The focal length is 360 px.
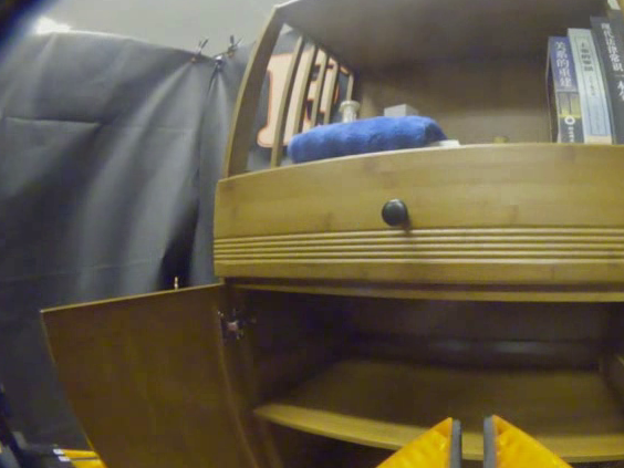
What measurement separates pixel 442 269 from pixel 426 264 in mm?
15

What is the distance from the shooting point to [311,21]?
1.889 ft

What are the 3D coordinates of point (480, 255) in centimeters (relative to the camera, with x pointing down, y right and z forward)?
(1.9, 14.3, 27.7)

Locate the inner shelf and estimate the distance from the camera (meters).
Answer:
(444, 405), 0.441 meters

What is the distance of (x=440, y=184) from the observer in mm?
304

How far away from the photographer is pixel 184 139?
835mm

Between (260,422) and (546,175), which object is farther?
(260,422)

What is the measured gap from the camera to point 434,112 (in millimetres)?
668

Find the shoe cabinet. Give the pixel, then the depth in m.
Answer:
[449,200], 0.298 m

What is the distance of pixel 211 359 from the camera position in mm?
434

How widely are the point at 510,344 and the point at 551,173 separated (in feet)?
1.524

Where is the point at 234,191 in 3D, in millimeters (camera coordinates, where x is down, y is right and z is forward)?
(-60, -103, 445)

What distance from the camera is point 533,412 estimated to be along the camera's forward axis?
359 millimetres

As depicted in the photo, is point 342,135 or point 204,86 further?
point 204,86

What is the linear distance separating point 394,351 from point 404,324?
0.069 meters

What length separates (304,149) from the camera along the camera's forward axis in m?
0.413

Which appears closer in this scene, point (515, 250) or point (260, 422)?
point (515, 250)

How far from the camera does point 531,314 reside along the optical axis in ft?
1.787

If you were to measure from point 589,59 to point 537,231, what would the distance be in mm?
330
